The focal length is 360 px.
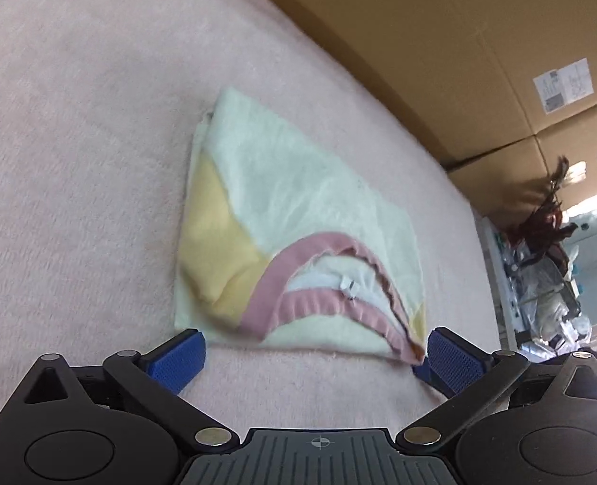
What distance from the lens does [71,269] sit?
0.395 ft

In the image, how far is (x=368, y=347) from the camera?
0.723ft

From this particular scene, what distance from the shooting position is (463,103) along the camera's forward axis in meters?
0.406

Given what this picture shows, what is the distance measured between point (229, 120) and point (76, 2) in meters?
0.135

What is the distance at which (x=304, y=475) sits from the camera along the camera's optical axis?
0.167 feet

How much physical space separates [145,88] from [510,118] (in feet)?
1.480

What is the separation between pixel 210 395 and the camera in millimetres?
139

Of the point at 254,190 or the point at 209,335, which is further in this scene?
the point at 254,190

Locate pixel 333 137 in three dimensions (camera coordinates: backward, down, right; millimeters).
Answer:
(-304, -93, 30)

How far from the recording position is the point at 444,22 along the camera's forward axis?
12.06 inches

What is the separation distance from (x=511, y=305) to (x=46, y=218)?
681 mm

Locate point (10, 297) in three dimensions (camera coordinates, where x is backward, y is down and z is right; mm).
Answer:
(-98, 19, -106)

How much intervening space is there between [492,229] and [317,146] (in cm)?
54.1

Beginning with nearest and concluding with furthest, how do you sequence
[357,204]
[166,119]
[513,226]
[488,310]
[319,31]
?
1. [166,119]
2. [357,204]
3. [319,31]
4. [488,310]
5. [513,226]

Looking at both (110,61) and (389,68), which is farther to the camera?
(389,68)

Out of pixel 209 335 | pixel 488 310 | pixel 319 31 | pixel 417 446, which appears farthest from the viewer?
pixel 488 310

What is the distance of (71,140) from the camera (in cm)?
13.6

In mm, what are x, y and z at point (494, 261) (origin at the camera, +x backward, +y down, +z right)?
(-605, 34, 369)

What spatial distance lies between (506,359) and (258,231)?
0.421 ft

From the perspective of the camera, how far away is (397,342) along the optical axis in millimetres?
240

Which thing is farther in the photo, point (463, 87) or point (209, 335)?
point (463, 87)

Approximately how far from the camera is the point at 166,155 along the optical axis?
0.173 metres
